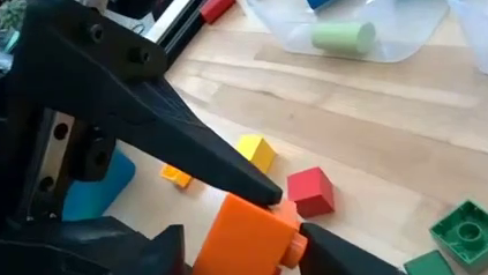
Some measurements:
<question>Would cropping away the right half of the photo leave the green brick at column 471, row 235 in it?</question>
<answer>No.</answer>
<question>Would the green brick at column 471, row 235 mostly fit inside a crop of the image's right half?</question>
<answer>Yes.</answer>
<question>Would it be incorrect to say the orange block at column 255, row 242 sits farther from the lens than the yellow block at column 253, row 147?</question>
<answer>Yes.</answer>
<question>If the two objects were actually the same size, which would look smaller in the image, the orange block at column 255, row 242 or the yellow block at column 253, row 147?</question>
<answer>The yellow block.</answer>
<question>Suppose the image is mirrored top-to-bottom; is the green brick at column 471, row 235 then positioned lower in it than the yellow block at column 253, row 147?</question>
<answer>No.</answer>
